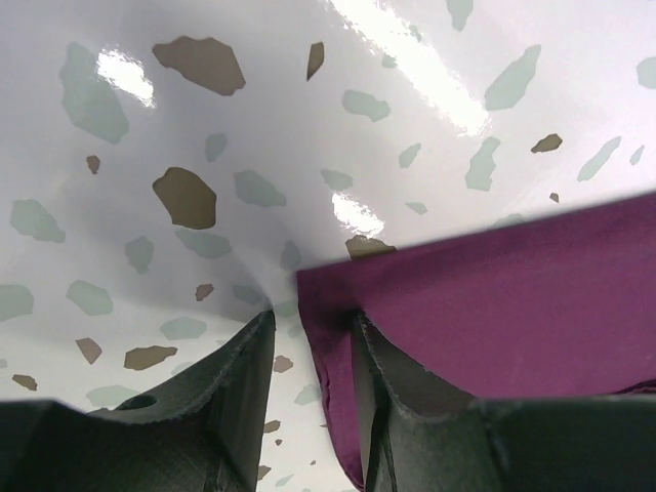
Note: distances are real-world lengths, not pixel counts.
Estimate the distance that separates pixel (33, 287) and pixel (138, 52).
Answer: 0.081 m.
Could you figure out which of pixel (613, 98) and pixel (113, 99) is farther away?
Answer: Pixel (613, 98).
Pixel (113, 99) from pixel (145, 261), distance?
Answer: 0.050 m.
